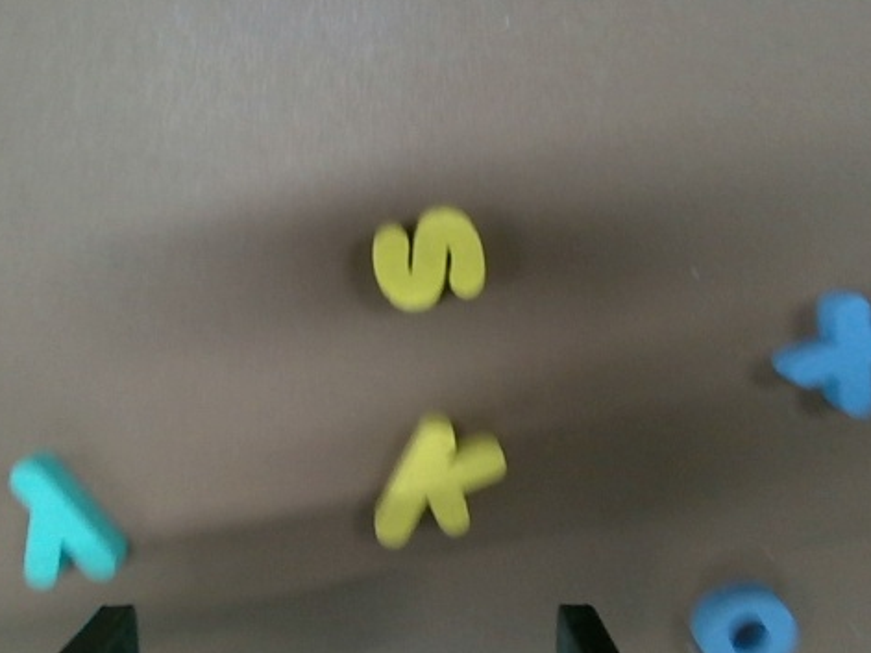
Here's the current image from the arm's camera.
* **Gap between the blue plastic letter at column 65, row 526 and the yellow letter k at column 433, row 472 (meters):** 0.063 m
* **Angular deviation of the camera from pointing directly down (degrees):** 14 degrees
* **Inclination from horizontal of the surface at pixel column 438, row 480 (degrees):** 6 degrees
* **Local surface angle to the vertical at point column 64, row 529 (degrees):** 82 degrees
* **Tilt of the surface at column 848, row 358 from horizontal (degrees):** 5 degrees
